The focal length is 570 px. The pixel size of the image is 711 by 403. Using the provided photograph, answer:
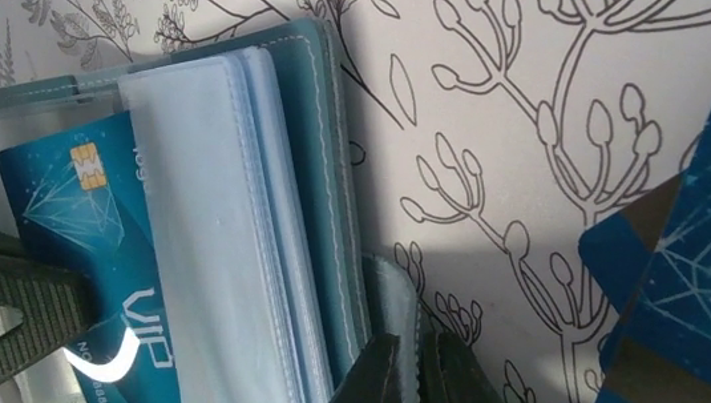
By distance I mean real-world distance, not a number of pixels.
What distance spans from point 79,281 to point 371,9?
0.11 meters

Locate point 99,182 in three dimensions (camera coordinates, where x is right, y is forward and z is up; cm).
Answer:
(-6.2, 14.5, 0.5)

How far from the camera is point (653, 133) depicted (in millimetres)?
63

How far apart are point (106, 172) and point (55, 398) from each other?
0.09m

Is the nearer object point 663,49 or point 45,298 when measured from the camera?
point 663,49

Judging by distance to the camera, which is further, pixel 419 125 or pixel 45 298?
pixel 45 298

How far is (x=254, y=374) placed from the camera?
120 mm

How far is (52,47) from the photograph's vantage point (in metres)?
0.20

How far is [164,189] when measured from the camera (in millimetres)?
128

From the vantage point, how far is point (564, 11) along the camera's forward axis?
67mm

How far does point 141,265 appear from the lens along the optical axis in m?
0.15

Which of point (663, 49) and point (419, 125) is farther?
point (419, 125)

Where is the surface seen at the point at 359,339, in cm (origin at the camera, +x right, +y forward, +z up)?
(0.1, 10.5, -2.5)

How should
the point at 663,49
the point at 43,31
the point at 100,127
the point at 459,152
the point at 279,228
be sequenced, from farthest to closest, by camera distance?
the point at 43,31 → the point at 100,127 → the point at 279,228 → the point at 459,152 → the point at 663,49

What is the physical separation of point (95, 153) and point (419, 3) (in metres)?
0.10

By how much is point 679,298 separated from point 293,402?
2.96 inches

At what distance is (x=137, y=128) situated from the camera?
13.1 cm

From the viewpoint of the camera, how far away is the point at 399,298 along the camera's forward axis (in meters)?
0.10

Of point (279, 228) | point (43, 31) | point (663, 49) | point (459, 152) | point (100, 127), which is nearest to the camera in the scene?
point (663, 49)

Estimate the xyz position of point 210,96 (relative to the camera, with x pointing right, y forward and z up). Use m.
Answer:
(-0.026, 0.105, 0.019)

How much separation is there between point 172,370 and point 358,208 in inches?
2.88

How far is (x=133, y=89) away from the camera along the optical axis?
5.02 inches
